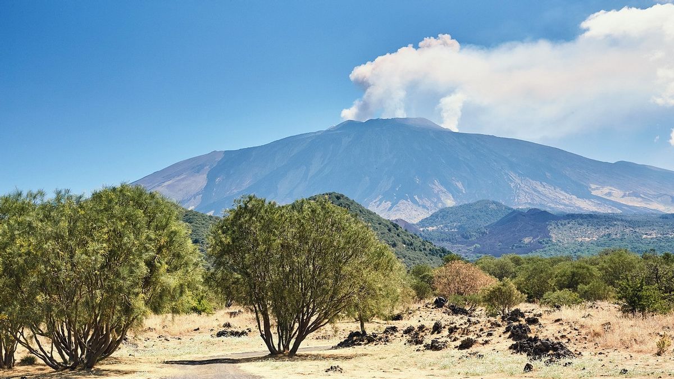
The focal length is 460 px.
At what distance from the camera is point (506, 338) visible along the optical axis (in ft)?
93.7

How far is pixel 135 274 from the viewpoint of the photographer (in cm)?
2250

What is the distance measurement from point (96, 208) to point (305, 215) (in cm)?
1247

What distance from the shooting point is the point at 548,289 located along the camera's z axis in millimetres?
76188

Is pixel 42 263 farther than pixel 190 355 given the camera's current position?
No

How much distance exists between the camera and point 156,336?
162 feet

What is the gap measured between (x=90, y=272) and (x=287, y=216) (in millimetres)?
12512

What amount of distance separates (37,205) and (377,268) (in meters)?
21.6

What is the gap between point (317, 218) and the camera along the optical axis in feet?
101

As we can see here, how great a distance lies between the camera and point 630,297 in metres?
32.6

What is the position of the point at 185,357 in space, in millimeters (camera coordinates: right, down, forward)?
(-10932, 12125, 33344)

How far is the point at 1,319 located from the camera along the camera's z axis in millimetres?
21719

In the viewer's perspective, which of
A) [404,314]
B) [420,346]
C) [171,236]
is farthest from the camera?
[404,314]

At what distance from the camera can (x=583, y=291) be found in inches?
2495

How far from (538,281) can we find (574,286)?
567 cm

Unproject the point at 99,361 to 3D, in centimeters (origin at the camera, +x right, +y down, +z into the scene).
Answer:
(-1435, 1043, 2803)

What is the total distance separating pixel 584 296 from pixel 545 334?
133 ft

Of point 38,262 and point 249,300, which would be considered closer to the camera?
point 38,262

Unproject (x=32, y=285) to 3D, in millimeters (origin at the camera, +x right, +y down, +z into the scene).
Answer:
(-14060, 4440, 21422)

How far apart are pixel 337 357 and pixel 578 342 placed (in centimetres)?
1426

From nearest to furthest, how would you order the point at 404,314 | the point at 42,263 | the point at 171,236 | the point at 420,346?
the point at 42,263 → the point at 171,236 → the point at 420,346 → the point at 404,314

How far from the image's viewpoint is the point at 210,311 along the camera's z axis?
218 ft

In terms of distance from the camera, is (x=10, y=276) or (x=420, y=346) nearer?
(x=10, y=276)
